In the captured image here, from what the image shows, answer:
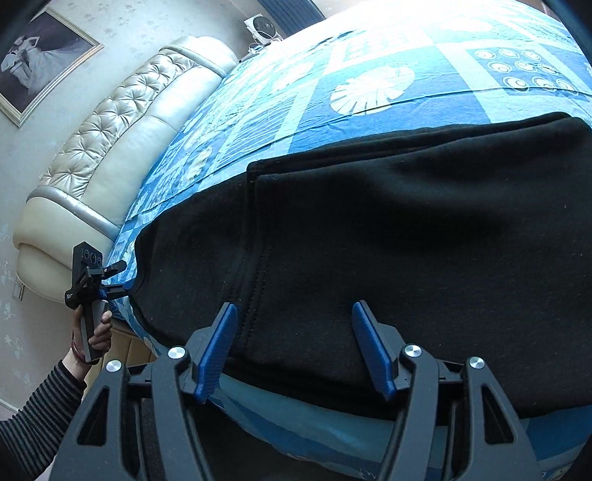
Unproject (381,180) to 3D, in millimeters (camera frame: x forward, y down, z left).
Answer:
(120, -33, -48)

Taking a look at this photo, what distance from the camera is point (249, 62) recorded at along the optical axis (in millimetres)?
1219

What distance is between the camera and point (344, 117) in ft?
0.774

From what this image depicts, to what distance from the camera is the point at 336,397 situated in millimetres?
103

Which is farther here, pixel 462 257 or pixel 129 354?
pixel 129 354

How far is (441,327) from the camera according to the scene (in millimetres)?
85

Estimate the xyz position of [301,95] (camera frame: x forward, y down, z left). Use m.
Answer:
(0.348, -0.253, -0.010)

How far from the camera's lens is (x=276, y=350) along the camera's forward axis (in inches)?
4.99

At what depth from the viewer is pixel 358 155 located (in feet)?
0.455

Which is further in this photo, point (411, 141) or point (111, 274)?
point (111, 274)

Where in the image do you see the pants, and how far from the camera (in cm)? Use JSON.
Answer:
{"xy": [407, 239], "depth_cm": 10.8}

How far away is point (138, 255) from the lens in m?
0.349

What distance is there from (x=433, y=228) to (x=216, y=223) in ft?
0.595

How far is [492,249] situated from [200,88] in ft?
5.201

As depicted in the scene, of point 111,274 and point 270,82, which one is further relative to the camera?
point 270,82

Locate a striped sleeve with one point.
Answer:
(39, 410)

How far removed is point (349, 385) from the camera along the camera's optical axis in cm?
9.7

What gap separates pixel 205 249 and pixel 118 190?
3.161 ft

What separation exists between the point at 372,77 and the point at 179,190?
463mm
